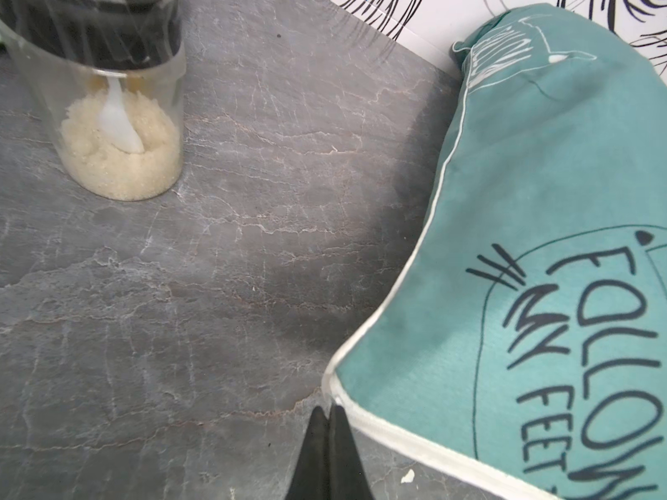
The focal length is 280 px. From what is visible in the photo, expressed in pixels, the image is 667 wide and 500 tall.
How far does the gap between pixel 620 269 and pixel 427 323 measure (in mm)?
90

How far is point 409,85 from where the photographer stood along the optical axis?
38.7cm

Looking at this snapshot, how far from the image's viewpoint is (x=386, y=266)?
0.239m

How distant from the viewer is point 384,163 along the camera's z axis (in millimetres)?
293

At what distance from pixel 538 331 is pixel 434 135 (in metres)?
0.293

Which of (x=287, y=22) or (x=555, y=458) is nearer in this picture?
(x=555, y=458)

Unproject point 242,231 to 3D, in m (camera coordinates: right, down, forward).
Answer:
(-0.064, -0.012, 0.194)

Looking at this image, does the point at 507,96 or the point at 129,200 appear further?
the point at 507,96

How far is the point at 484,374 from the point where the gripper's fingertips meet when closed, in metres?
0.067

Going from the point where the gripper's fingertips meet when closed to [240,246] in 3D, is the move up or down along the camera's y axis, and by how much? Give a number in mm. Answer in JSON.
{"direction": "up", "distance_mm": 52}

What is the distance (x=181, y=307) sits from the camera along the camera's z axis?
160mm

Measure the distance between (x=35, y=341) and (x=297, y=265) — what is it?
0.139 metres

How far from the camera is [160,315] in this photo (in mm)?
154

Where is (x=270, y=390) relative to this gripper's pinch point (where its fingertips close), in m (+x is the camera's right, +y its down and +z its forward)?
(-0.034, 0.026, 0.067)

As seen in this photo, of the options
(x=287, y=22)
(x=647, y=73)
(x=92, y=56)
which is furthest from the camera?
(x=287, y=22)

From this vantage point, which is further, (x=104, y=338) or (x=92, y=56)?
(x=104, y=338)

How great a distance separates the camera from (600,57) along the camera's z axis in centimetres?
24.5

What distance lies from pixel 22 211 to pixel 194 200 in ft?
0.275

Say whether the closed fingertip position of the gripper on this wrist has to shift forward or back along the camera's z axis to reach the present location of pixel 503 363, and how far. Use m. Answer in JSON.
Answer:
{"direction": "forward", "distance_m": 0.022}

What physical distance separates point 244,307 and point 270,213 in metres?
0.069

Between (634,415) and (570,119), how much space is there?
16.8 centimetres

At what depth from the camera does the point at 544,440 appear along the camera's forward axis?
11.1 centimetres

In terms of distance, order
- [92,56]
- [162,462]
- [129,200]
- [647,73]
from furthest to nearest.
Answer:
[647,73], [129,200], [162,462], [92,56]

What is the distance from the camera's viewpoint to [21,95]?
0.163m

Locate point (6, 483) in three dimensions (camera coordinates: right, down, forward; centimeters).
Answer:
(-13.0, 8.7, 10.7)

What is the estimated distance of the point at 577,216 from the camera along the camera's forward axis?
5.70 inches

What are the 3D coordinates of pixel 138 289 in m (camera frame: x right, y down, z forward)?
(-0.109, 0.021, 0.154)
